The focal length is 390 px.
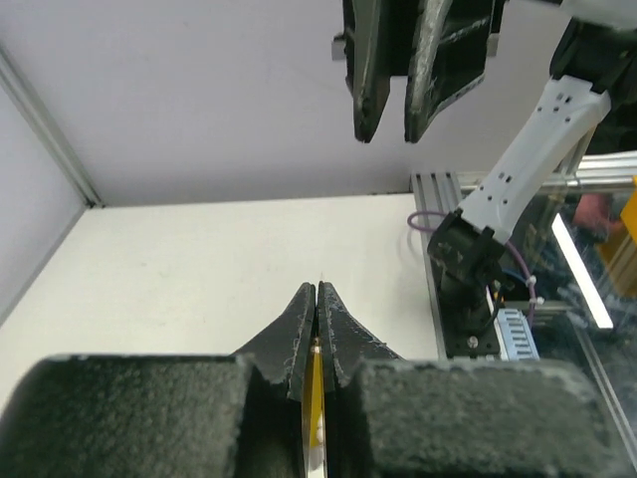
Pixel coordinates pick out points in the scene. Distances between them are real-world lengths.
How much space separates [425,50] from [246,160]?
0.692 m

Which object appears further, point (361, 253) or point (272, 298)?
point (361, 253)

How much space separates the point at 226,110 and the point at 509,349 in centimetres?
60.1

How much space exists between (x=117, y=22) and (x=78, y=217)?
0.430 meters

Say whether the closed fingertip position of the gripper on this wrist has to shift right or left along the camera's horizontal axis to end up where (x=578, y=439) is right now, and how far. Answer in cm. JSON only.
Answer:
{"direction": "right", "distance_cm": 2.0}

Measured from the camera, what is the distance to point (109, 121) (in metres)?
0.749

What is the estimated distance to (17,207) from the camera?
2.347ft

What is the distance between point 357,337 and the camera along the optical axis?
0.301ft

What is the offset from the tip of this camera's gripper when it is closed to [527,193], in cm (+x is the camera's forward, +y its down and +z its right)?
(29.8, -7.5, 24.0)

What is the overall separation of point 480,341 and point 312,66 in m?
0.493

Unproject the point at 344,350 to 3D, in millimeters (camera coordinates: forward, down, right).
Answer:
(83, 23, 5)

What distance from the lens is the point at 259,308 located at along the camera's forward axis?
0.609 meters

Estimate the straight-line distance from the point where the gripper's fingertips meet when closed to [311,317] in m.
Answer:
0.044

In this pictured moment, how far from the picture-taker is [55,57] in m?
0.665

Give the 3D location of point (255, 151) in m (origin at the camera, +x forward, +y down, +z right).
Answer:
(0.768, -0.179, -0.125)

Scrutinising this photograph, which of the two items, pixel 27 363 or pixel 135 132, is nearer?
pixel 27 363

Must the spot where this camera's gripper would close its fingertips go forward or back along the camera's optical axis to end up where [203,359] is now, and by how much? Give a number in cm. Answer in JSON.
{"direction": "back", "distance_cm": 11.5}

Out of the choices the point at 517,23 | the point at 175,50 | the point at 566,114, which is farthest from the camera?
the point at 175,50

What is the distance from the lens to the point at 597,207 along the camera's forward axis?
676mm

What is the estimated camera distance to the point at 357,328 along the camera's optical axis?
0.099 meters

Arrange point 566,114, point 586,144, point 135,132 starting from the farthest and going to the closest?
point 135,132 → point 586,144 → point 566,114

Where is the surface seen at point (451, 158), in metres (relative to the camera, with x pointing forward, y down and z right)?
(0.758, -0.164, 0.258)

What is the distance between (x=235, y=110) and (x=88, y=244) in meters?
0.394

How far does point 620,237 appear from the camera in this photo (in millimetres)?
624

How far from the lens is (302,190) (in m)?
0.829

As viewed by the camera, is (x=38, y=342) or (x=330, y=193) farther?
(x=330, y=193)

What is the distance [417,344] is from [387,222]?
9.72 inches
